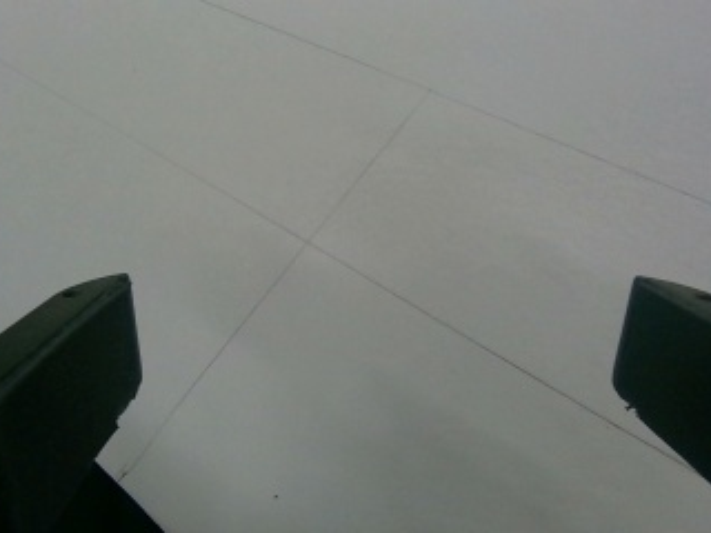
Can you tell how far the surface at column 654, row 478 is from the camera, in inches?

5.9 in

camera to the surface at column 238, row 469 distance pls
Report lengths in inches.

6.3 in

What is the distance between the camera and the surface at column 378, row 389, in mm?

167 mm

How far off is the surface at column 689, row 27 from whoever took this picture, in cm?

22.3 cm

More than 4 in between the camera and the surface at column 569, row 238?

yes

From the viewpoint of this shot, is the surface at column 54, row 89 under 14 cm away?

no

